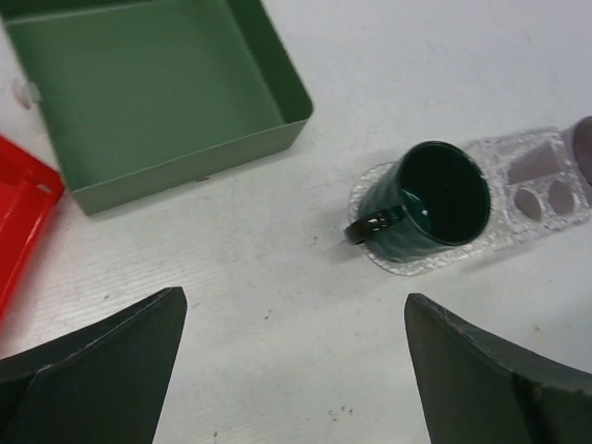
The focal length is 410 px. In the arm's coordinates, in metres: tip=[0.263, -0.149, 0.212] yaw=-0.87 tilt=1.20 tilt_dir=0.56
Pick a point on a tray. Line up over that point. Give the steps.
Tray: at (20, 191)
Where the gripper would land: (222, 340)
Offset right in the image ≈ -0.146 m
Offset up in the image ≈ 0.088 m
Image right, in the arm's axes = (cos(yaw), sin(yaw)) = (cos(-0.87), sin(-0.87)) = (0.645, -0.764)
Image up, in the arm's axes = (-sin(yaw), cos(yaw)) = (0.764, 0.645)
Move = offset right × image right + offset up × image up = -0.146 × (0.645, -0.764) + 0.088 × (0.764, 0.645) = (-0.027, 0.168) m
Goal = tip + move = (0.263, -0.149) + (-0.027, 0.168) = (0.236, 0.019) m
Length of the move = √((-0.027)² + 0.168²) = 0.170 m
Lined up to begin with (within 0.02 m)? 0.170 ≥ 0.02, so no
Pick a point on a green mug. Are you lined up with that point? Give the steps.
Green mug: at (427, 207)
Where the gripper would land: (222, 340)
Offset right in the image ≈ 0.185 m
Offset up in the image ≈ 0.131 m
Image right, in the arm's axes = (cos(yaw), sin(yaw)) = (cos(-0.87), sin(-0.87)) = (0.645, -0.764)
Image up, in the arm's axes = (-sin(yaw), cos(yaw)) = (0.764, 0.645)
Move = offset right × image right + offset up × image up = 0.185 × (0.645, -0.764) + 0.131 × (0.764, 0.645) = (0.219, -0.057) m
Goal = tip + move = (0.263, -0.149) + (0.219, -0.057) = (0.482, -0.206) m
Length of the move = √(0.219² + (-0.057)²) = 0.226 m
Lined up (within 0.02 m)? 0.226 ≥ 0.02, so no
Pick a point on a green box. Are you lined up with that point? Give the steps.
Green box: at (165, 93)
Where the gripper would land: (222, 340)
Offset right in the image ≈ -0.068 m
Offset up in the image ≈ 0.211 m
Image right, in the arm's axes = (cos(yaw), sin(yaw)) = (cos(-0.87), sin(-0.87)) = (0.645, -0.764)
Image up, in the arm's axes = (-sin(yaw), cos(yaw)) = (0.764, 0.645)
Move = offset right × image right + offset up × image up = -0.068 × (0.645, -0.764) + 0.211 × (0.764, 0.645) = (0.117, 0.188) m
Goal = tip + move = (0.263, -0.149) + (0.117, 0.188) = (0.380, 0.039) m
Length of the move = √(0.117² + 0.188²) = 0.221 m
Lined up (within 0.02 m)? 0.221 ≥ 0.02, so no
